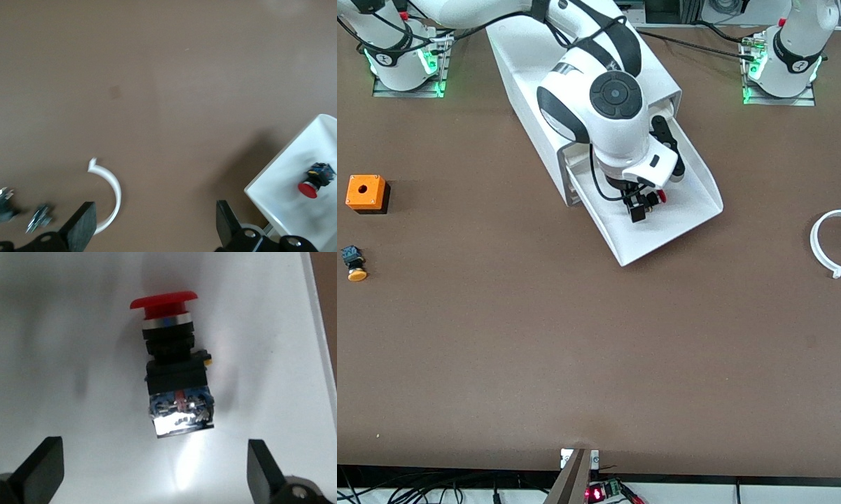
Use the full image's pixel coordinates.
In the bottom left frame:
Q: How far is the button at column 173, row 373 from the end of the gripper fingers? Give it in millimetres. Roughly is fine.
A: 39
